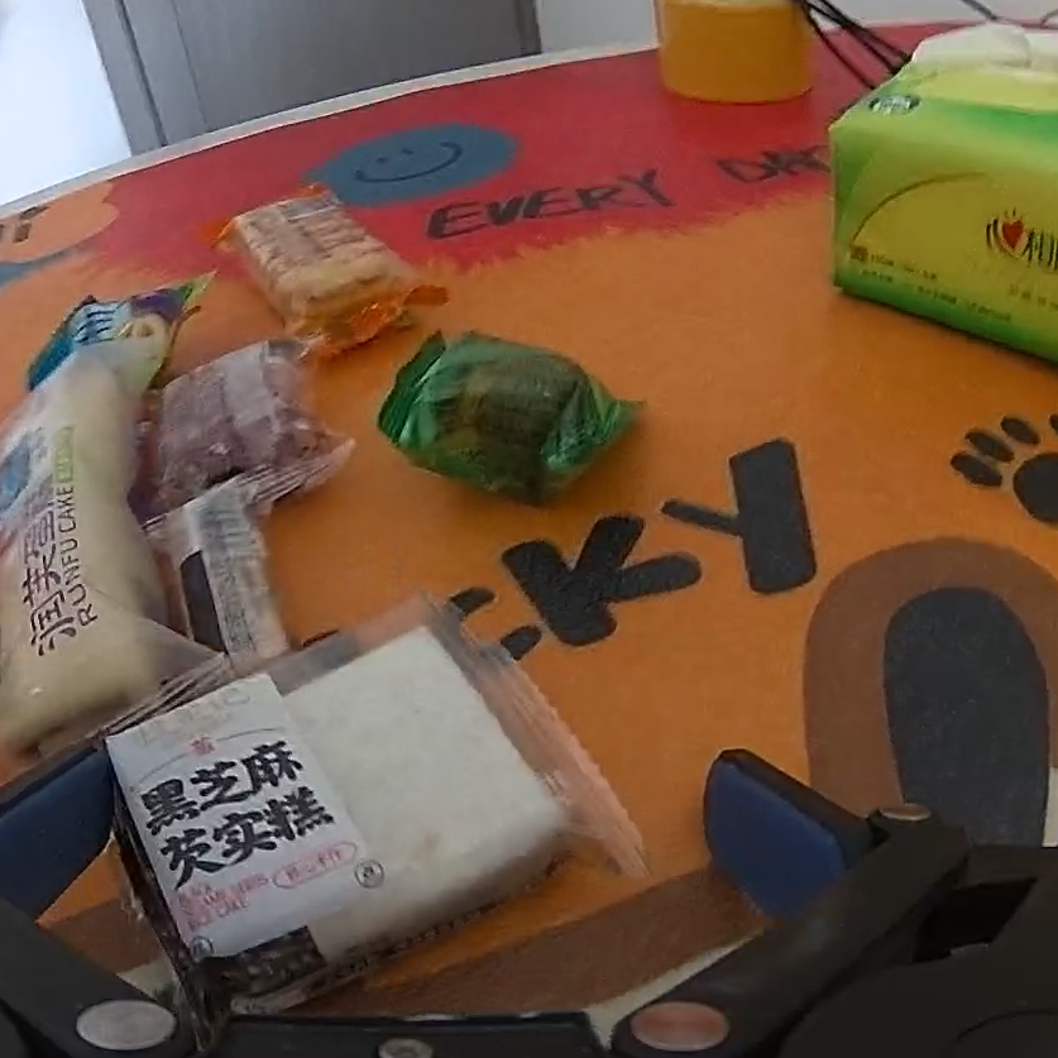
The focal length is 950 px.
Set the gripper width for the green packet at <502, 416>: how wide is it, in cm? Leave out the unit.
3.3
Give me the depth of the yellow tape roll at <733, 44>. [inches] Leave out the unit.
15.1
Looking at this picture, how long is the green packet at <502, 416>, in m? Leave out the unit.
0.049
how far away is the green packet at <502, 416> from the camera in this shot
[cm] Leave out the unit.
20.1
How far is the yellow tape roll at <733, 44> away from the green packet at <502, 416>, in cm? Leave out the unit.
30.5
